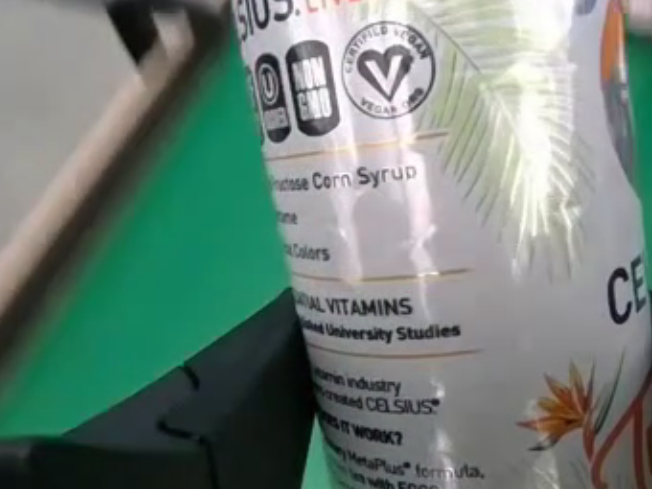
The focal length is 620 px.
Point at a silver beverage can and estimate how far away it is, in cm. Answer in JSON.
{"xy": [453, 188], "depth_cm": 7.6}
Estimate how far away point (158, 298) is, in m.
0.38
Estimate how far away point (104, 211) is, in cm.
41.0
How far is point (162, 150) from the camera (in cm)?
43.6
